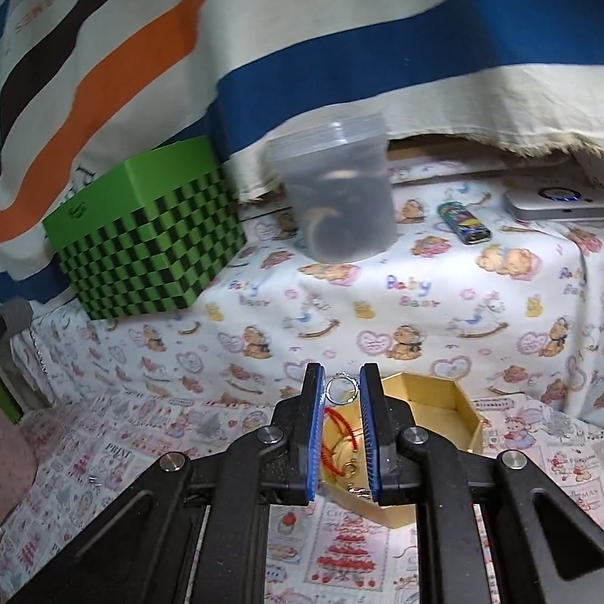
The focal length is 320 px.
In screen terms, is the yellow box at 439,405 up or down from the white container at 331,169?
Down.
Is the white container at 331,169 too big across to fit between gripper fingers set to 12 cm?
No.
In the picture, is the white container at 331,169 further left or further right than the yellow box at 439,405?
Left.
which way does the checkered box at 145,259 need to move to get to the white container at 331,169? left or right?
Right.
Judging by the image, which way, down or up, should the checkered box at 145,259 go to reach the yellow box at 439,405?
Down.
